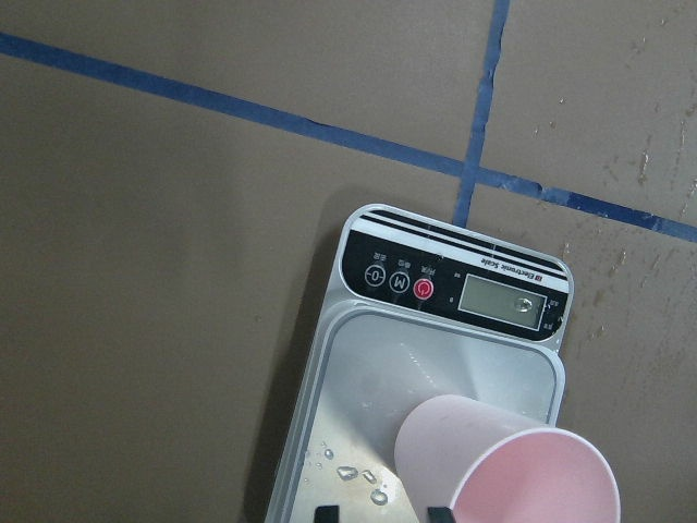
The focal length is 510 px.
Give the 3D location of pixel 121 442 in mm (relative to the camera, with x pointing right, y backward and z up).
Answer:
(-120, -268, -94)

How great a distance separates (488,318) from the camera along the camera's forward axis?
0.969 ft

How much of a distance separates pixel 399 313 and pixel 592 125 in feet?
0.608

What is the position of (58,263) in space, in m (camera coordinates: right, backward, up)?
(-0.147, -0.257, 0.001)

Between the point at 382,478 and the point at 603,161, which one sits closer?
the point at 382,478

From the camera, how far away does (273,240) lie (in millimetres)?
282

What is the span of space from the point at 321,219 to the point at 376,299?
55mm

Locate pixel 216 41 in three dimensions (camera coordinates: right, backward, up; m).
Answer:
(-0.071, -0.270, 0.119)

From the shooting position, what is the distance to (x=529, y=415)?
28.8cm

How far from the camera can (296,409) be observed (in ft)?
0.888

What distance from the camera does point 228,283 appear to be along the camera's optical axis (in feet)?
0.909

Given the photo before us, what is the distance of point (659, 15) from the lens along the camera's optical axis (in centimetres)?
33.6

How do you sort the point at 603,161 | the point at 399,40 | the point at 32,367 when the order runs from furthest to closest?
the point at 603,161 → the point at 399,40 → the point at 32,367

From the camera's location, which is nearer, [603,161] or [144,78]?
[144,78]

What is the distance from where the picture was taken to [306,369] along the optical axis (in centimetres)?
27.0

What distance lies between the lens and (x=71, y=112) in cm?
25.5

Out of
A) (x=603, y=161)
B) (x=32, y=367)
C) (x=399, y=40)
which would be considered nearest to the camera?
(x=32, y=367)

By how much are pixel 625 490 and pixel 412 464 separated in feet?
0.673

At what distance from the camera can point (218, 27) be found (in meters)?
0.270

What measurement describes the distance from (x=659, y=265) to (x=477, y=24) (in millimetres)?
202

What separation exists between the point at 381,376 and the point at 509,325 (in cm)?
8.7

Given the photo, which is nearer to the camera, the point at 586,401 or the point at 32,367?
the point at 32,367

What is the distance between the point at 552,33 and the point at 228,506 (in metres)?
0.343
